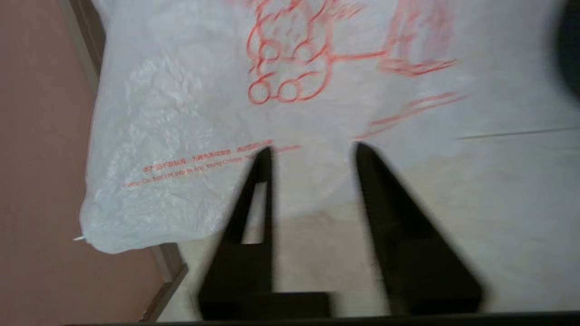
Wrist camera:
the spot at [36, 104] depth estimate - 28.6 cm
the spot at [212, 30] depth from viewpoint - 24.4 cm
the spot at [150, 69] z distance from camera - 23.5 cm
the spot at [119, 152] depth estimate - 23.2 cm
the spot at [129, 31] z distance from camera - 23.9 cm
